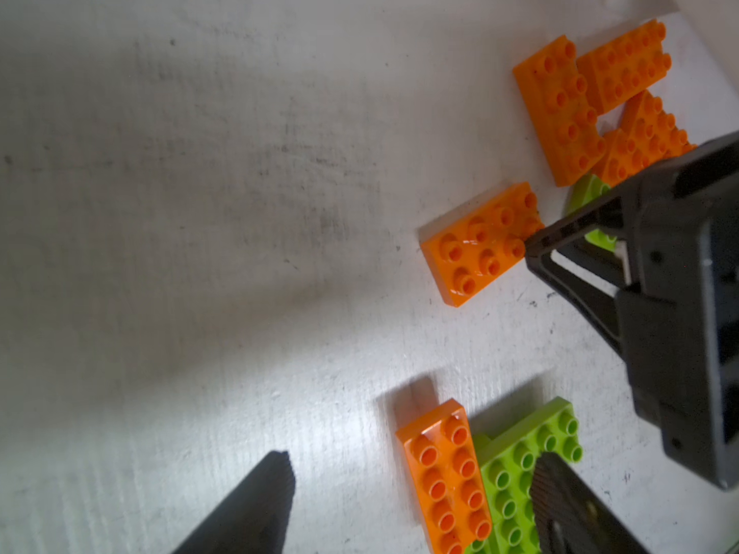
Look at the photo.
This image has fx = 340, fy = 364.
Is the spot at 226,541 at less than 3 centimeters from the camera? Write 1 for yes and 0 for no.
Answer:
0
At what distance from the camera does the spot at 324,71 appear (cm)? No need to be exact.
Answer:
approximately 13 centimeters
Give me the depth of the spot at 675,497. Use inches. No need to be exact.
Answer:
approximately 10 inches
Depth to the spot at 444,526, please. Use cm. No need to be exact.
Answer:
approximately 15 centimeters
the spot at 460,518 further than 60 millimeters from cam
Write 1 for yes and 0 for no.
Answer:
1
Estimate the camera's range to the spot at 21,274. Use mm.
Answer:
approximately 115 millimeters
